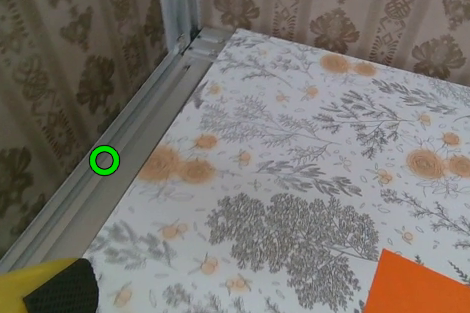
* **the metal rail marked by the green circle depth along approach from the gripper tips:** 28.6 centimetres
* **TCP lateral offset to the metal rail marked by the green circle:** 18.6 centimetres left
